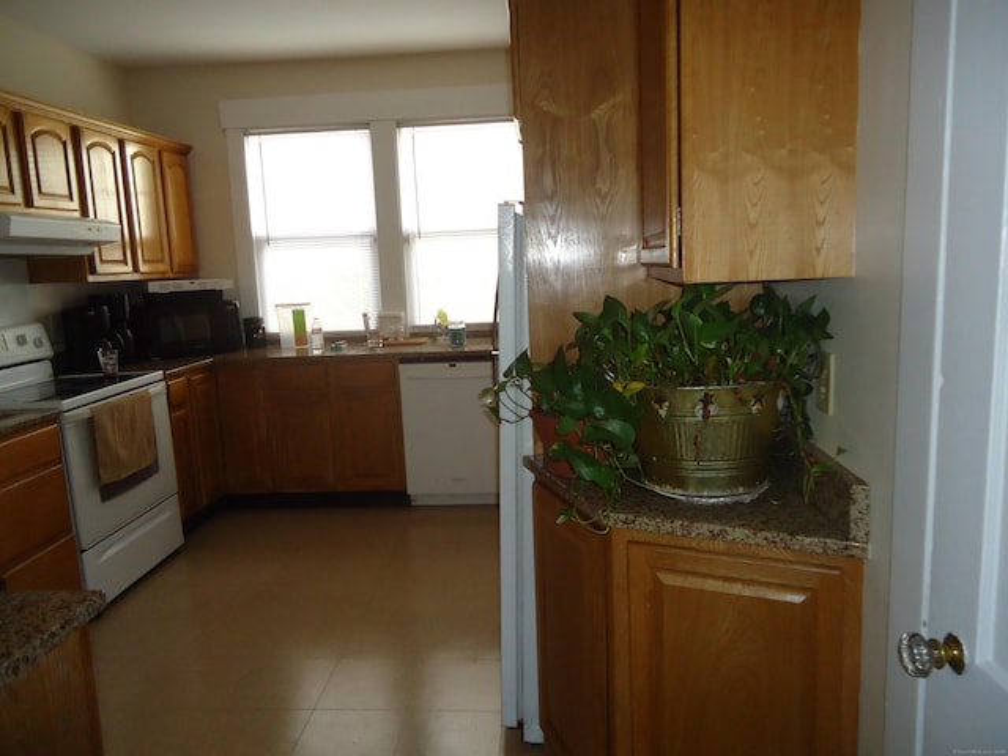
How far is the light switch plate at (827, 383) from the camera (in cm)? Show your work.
Edge pixels: (827, 352), (824, 413)
Physical span ≈ 12.3 cm
Span in the image = √((827 − 824)² + (413 − 352)²) = 61 px
Focal length ≈ 710 px
Depth = focal length × physical span / span in the image = 710 × 12.3 / 61 = 143.2 cm
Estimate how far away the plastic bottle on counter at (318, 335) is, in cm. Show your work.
Edge pixels: (316, 317), (318, 353)
Physical span ≈ 22.1 cm
Span in the image = √((318 − 316)² + (353 − 317)²) = 36 px
Depth = focal length × physical span / span in the image = 710 × 22.1 / 36 = 435.9 cm
